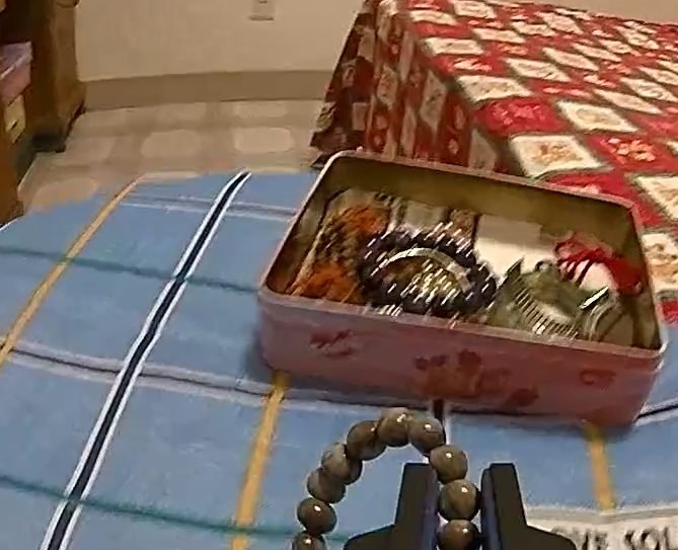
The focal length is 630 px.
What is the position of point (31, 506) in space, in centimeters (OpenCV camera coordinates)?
(-14.1, 9.7, 24.0)

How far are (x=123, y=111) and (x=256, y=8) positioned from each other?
590 millimetres

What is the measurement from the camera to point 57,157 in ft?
5.96

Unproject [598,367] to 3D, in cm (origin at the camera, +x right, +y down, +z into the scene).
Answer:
(11.8, 4.2, 26.6)

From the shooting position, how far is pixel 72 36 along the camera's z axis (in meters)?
1.84

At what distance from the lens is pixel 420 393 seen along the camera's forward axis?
0.988 feet

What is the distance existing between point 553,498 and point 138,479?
18.5 centimetres

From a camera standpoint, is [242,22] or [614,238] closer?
[614,238]

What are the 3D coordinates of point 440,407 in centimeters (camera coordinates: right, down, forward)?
(4.9, 6.5, 29.8)

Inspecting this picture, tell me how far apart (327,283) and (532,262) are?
0.463ft

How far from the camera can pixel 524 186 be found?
386 millimetres

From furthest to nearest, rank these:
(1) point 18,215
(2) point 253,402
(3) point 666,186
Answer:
1. (1) point 18,215
2. (3) point 666,186
3. (2) point 253,402

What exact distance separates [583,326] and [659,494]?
9.9 centimetres

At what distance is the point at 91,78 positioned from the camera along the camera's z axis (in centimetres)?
207.9

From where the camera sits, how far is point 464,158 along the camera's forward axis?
2.482 ft

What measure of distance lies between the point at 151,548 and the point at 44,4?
1764mm

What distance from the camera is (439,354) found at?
28.4cm

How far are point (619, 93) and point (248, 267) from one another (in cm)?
66.2

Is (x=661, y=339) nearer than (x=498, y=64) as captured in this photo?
Yes

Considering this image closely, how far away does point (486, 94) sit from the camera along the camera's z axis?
2.363ft

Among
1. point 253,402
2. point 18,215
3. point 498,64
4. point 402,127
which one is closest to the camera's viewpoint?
point 253,402

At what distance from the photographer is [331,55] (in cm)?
219.5

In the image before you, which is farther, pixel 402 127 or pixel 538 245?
pixel 402 127
